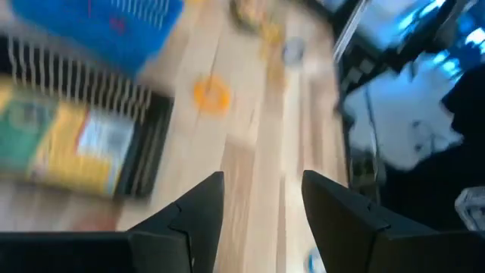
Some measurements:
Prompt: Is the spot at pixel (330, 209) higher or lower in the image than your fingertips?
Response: In the image, the spot at pixel (330, 209) appears lower than the fingertips.

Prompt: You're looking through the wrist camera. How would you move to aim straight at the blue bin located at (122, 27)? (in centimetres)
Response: In the wrist camera view, aligning the jaws with the blue bin takes a move of 16.3cm left and 8.2cm up.

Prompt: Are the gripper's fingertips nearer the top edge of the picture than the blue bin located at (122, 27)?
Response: No.

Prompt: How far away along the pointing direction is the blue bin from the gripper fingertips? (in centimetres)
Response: Looking down the gripper's axis, the fingertips are behind the blue bin by 23.7cm.

